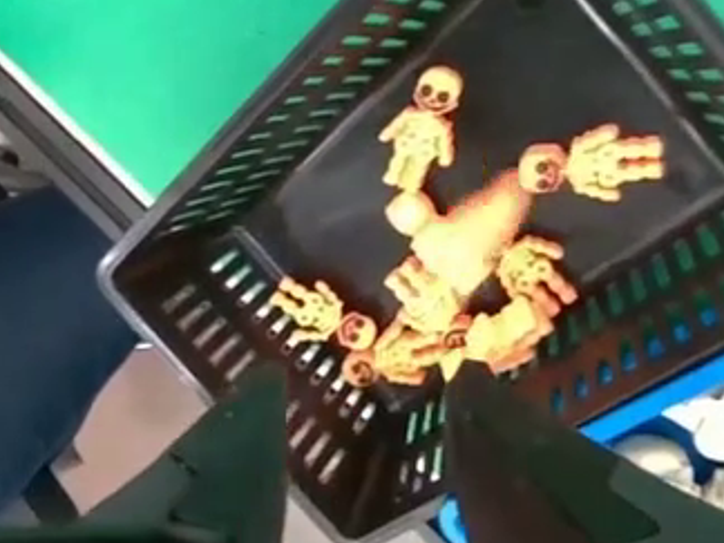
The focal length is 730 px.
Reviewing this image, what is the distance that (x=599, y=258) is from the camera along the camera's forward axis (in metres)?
0.210

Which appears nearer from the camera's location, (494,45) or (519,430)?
(519,430)

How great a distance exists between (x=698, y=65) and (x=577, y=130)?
46mm

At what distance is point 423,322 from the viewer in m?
0.228

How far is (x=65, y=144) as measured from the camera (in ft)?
0.832

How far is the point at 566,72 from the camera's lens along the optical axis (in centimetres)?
19.4

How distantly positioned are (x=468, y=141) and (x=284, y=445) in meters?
0.134

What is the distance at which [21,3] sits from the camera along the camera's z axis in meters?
0.239

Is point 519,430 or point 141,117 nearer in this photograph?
point 519,430

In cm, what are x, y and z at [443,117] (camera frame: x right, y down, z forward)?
(2.2, -4.3, 20.6)

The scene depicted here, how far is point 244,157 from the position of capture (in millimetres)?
193

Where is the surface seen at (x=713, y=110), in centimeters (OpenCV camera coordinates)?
(8.0, -3.7, 17.1)

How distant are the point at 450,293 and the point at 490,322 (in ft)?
0.047

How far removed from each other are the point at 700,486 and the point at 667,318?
5.9cm

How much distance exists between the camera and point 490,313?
8.89 inches

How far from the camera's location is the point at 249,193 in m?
0.222

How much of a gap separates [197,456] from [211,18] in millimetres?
181

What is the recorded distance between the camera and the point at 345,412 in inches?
9.36

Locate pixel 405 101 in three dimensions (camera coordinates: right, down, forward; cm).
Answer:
(1.2, -4.9, 21.1)

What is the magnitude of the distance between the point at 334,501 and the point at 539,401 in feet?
0.222

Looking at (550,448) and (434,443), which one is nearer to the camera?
(550,448)
